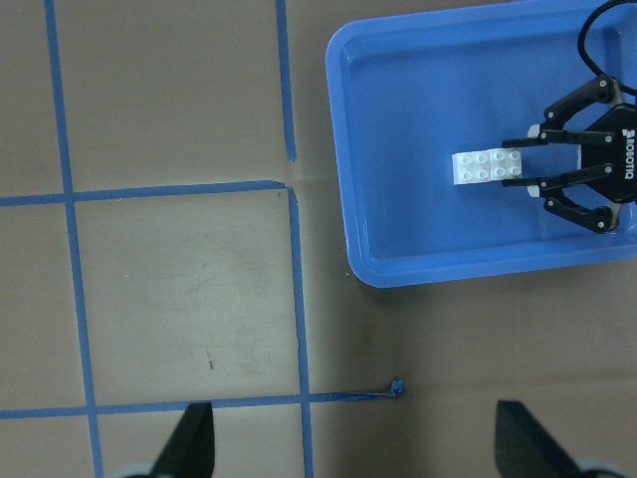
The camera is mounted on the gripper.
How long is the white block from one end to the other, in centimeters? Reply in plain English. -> At full length, the white block measures close to 6.8 centimeters.
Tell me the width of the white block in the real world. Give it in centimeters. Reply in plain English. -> The physical width of the white block comes out to 3.0 centimeters.
